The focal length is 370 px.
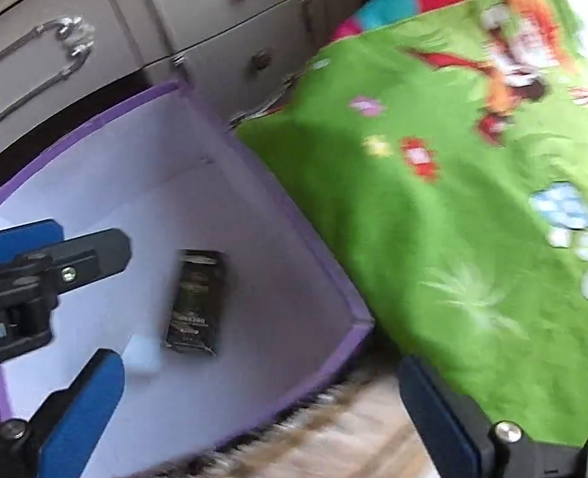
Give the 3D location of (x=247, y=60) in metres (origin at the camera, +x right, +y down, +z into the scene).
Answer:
(-0.056, -0.232, 0.444)

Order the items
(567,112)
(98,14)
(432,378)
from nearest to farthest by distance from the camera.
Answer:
(432,378) < (567,112) < (98,14)

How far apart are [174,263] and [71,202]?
14.5 centimetres

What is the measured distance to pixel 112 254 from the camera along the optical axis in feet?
0.447

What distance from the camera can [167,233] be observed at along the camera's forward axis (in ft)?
1.204

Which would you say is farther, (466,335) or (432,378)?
(466,335)

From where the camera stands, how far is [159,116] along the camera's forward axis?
0.350m

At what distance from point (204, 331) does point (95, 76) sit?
31.1cm

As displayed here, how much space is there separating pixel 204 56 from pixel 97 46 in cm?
13.0

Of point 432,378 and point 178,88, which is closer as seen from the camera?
point 432,378

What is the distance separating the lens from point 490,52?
0.300m

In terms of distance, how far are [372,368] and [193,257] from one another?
7.40 inches

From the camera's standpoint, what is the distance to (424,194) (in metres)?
0.218

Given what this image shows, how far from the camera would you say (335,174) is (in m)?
0.224

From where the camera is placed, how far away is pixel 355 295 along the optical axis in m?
0.196

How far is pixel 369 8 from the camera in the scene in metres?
0.277

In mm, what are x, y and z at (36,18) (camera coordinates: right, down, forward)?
(-256, -231, 263)
